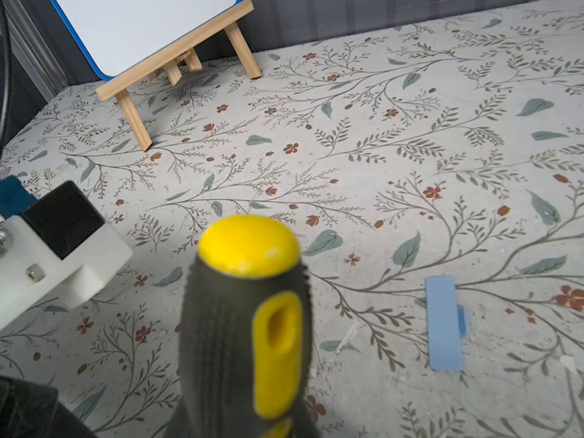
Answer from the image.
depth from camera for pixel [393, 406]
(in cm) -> 21.5 centimeters
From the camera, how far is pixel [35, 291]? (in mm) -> 127 millimeters
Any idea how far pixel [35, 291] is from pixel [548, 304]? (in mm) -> 278 millimeters
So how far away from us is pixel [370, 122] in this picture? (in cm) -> 39.5 centimeters
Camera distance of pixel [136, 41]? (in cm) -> 40.1 centimeters
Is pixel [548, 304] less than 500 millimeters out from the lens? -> yes
